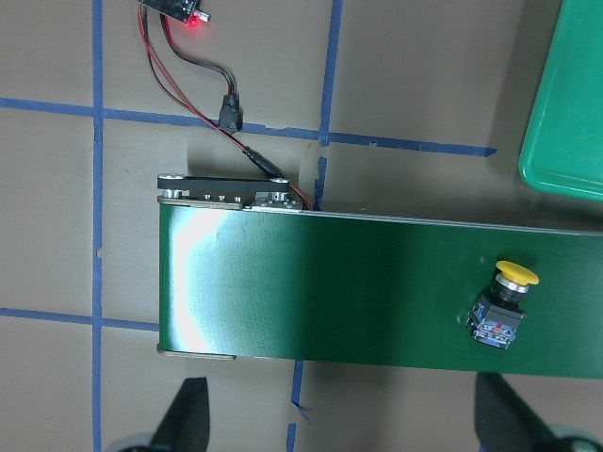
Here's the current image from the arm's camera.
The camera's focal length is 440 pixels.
Depth order question: does pixel (x=305, y=401) come after pixel (x=206, y=120) going away from the camera? Write 1 for yes and 0 for no. 1
What is the depth value of pixel (x=352, y=295)? (Unit: cm) Number only. 42.4
From where this photo was taken, how far away is pixel (x=356, y=273)? (Unit: cm) Number only. 42.0
Between pixel (x=521, y=330) and pixel (x=102, y=434), how much farther out is the latter? (Unit: cm) Number only. 10.9
